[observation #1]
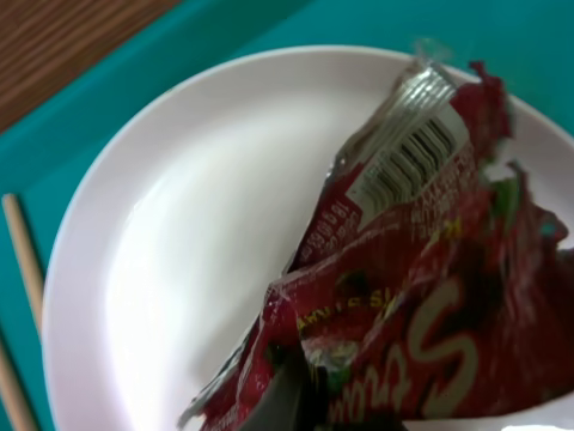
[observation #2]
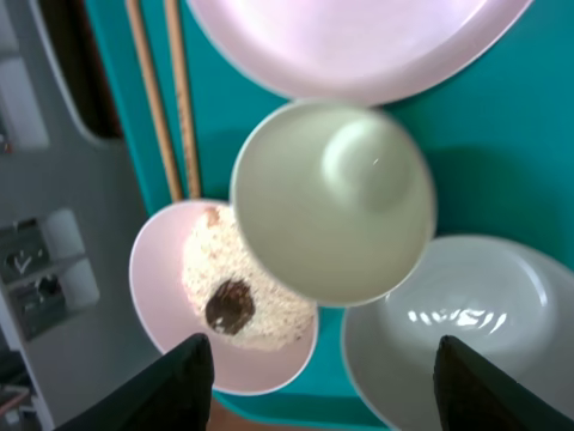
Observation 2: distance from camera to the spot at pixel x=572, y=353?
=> Roughly 0.190 meters
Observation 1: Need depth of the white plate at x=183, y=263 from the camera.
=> Roughly 0.137 meters
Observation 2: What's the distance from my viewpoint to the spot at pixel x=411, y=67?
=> Roughly 0.187 meters
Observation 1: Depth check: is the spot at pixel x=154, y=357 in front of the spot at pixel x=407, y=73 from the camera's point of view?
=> No
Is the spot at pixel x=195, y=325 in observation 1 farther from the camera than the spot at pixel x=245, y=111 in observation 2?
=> No
